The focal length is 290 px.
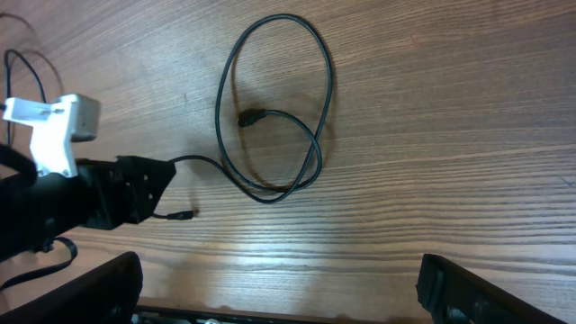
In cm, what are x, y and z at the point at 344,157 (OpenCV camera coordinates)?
(7.3, -0.5, 35.8)

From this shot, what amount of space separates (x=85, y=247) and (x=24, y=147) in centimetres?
23.4

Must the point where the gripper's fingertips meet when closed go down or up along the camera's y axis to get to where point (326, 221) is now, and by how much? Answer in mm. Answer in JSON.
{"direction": "down", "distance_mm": 45}

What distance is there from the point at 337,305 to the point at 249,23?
395 millimetres

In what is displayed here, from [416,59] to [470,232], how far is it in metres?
0.20

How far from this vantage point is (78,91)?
489 millimetres

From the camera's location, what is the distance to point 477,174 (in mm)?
312

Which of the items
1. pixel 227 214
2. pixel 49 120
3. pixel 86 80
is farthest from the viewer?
pixel 86 80

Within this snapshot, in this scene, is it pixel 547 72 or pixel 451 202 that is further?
pixel 451 202

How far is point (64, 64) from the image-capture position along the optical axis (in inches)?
19.13

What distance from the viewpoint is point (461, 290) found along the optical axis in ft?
0.25

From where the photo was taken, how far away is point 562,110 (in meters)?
0.28

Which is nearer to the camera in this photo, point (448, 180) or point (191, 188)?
point (448, 180)

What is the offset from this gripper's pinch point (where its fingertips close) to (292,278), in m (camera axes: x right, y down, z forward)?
(0.011, 0.136, 0.331)

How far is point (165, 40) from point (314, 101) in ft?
0.76

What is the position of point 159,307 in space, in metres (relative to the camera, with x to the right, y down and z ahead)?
(-0.235, 0.274, 0.545)

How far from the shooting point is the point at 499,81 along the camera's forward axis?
0.29m

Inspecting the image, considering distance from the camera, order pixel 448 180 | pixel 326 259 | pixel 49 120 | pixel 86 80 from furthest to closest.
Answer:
pixel 86 80
pixel 326 259
pixel 448 180
pixel 49 120

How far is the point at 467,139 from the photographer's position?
1.008 feet

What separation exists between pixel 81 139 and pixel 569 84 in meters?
0.46

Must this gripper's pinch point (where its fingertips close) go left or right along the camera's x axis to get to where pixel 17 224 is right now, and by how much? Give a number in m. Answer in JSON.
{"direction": "left", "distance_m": 0.205}

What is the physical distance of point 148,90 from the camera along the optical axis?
0.44 m

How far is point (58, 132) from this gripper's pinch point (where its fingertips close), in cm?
26.5

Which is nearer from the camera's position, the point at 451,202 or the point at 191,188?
the point at 451,202

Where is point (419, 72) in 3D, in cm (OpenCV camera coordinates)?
(14.4, -9.5, 30.9)

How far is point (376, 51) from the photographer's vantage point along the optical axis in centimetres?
31.8

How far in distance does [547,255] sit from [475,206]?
85 mm
